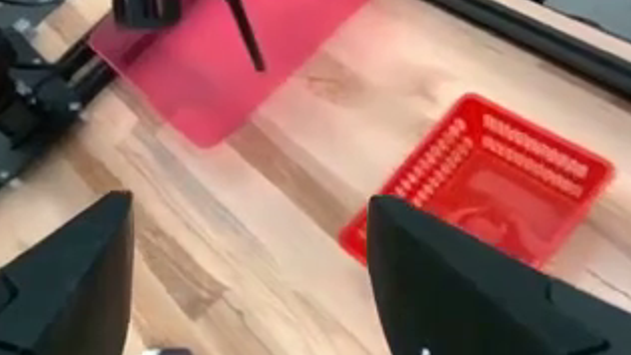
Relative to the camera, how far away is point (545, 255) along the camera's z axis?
45.9 centimetres

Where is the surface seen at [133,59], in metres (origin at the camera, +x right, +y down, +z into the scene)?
(-0.202, -0.131, 0.694)

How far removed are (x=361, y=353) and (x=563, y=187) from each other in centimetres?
19.0

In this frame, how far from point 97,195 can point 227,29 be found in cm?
22.2

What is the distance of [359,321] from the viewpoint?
518 mm

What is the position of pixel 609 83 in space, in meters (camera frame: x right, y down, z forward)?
(0.221, -0.074, 0.542)

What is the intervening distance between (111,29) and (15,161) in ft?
0.59

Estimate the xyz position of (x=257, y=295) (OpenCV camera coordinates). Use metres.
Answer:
(-0.050, 0.097, 0.549)

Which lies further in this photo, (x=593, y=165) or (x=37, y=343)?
(x=593, y=165)

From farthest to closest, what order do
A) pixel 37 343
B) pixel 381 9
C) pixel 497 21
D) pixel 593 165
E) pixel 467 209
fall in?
1. pixel 381 9
2. pixel 497 21
3. pixel 467 209
4. pixel 593 165
5. pixel 37 343

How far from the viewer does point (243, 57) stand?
654 mm

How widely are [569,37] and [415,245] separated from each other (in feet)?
1.72

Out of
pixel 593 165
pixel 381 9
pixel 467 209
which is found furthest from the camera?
pixel 381 9

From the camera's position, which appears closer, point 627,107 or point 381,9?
point 627,107

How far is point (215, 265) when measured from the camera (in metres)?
0.57

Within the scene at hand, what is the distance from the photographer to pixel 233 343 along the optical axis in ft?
1.76

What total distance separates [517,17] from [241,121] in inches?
10.29

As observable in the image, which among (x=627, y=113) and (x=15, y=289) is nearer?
(x=15, y=289)

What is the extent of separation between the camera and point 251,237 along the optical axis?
1.884 ft

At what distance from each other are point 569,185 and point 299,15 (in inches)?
10.42

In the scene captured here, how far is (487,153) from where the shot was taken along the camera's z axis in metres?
0.55

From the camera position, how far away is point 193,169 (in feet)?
2.05

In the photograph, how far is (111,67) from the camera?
2.334ft
